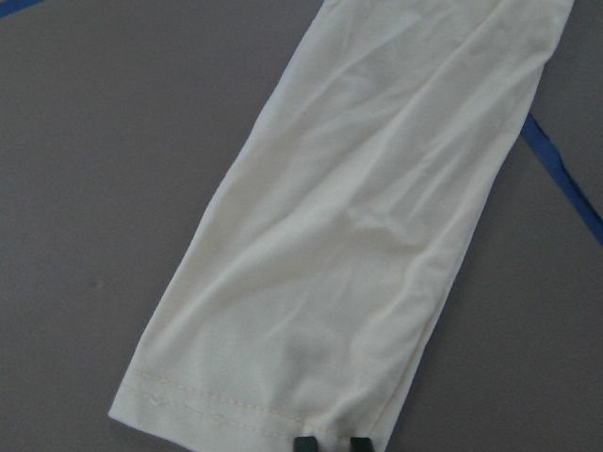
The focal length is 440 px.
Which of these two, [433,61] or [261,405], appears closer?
[261,405]

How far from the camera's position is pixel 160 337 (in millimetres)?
164

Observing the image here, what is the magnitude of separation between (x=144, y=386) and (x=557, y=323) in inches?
6.21

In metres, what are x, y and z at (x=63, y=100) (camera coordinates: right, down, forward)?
(-0.112, -0.061, 0.206)

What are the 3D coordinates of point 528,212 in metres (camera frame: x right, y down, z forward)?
(0.094, -0.007, 0.182)

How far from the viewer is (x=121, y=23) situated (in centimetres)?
21.8

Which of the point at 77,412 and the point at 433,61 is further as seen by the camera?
the point at 433,61

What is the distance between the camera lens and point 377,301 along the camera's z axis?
168 millimetres

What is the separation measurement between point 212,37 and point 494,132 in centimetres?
13.9

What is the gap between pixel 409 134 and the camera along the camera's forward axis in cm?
18.6

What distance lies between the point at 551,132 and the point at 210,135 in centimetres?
15.1

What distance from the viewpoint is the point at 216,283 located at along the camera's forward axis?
0.551 feet

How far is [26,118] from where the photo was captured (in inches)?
8.03

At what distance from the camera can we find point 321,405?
0.157 m

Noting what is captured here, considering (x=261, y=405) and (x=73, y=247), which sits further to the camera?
(x=73, y=247)

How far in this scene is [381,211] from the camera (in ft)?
0.571

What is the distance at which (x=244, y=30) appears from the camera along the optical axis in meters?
0.215

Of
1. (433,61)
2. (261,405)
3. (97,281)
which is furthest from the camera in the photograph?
(433,61)

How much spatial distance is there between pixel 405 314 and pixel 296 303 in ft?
0.135

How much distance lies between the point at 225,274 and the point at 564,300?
0.132 meters

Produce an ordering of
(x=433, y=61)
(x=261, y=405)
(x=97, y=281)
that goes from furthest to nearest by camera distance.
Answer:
(x=433, y=61)
(x=97, y=281)
(x=261, y=405)

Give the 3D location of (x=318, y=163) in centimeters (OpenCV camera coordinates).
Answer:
(0.7, -2.7, 18.4)

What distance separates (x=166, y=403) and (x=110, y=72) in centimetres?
15.4
